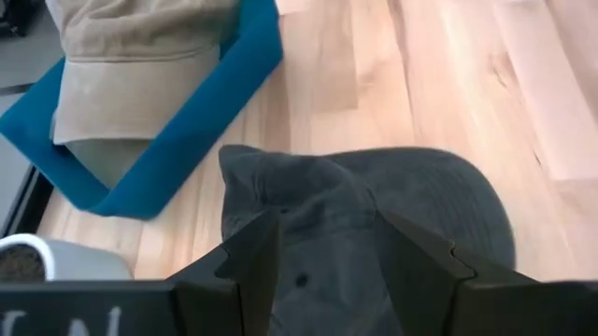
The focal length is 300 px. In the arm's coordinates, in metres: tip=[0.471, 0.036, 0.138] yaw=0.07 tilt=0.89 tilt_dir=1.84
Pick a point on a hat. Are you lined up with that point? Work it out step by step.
Hat: pixel (392, 201)
Going straight down, the gripper lands at: (352, 268)
Offset right in the picture ≈ 0.030 m
Offset up in the picture ≈ 0.045 m
Picture right, in the arm's axes = (cos(yaw), sin(yaw)) = (cos(0.07), sin(0.07)) = (0.998, 0.070)
Picture up, in the arm's axes = (-sin(yaw), cos(yaw)) = (-0.070, 0.998)
Move = offset right × picture right + offset up × picture up = 0.030 × (0.998, 0.070) + 0.045 × (-0.070, 0.998) = (0.027, 0.047) m
New position = tip + move = (0.471, 0.036) + (0.027, 0.047) = (0.498, 0.083) m
Distance to move = √(0.027² + 0.047²) = 0.054 m
Lined up (within 0.02 m)? 0.054 ≥ 0.02, so no
